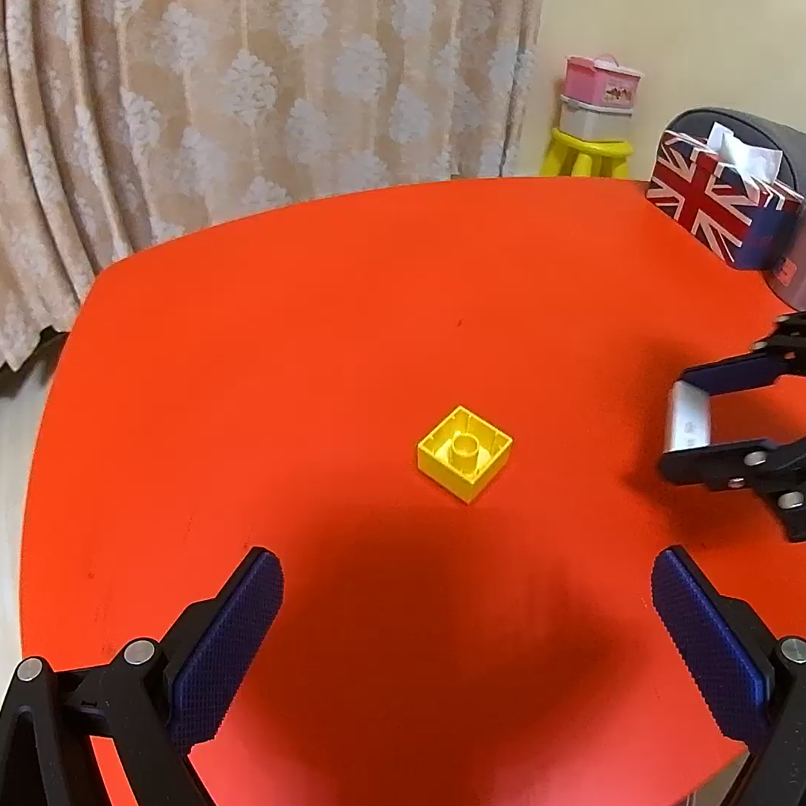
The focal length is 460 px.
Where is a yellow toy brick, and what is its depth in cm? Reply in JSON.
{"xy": [465, 452], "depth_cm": 20.7}
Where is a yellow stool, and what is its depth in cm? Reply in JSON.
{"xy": [586, 151], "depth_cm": 127.3}
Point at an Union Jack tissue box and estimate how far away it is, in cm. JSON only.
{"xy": [720, 207], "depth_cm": 38.5}
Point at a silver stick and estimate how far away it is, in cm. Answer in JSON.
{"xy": [688, 416], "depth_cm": 20.8}
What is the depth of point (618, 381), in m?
0.276
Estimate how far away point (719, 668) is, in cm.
7.1
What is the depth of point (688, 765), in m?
0.139
